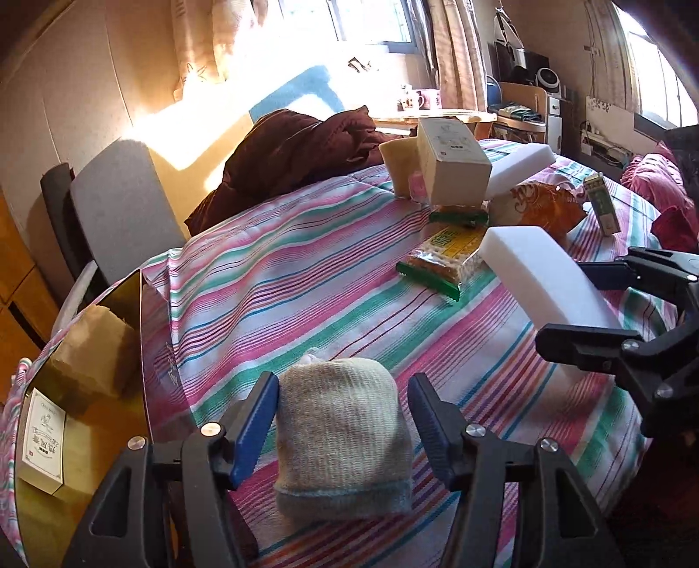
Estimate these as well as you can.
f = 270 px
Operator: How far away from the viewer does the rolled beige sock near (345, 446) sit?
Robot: approx. 91 millimetres
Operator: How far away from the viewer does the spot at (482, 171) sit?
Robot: approx. 183 millimetres
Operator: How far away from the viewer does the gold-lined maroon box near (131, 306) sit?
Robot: approx. 228 millimetres
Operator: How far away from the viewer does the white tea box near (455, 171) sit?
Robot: approx. 188 millimetres
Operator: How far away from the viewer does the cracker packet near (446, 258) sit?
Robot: approx. 192 millimetres
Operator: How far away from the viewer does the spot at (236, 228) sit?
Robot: approx. 357 millimetres
